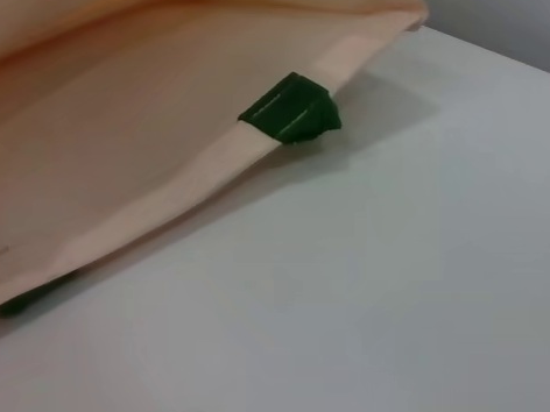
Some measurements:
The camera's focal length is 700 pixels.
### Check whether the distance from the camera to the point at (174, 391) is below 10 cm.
no

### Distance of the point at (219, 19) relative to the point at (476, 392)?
27.8 cm

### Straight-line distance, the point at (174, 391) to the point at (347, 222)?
11.4 cm

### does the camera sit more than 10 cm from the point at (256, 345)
yes

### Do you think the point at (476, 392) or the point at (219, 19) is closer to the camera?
the point at (476, 392)

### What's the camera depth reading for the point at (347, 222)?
33.1 cm

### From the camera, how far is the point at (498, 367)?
26.6 cm

